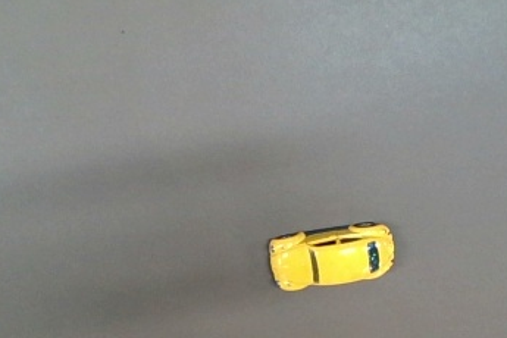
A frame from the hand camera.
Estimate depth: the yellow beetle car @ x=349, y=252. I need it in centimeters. About 48 centimeters
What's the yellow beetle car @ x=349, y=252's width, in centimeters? About 5 centimeters
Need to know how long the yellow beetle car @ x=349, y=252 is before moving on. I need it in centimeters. About 11 centimeters
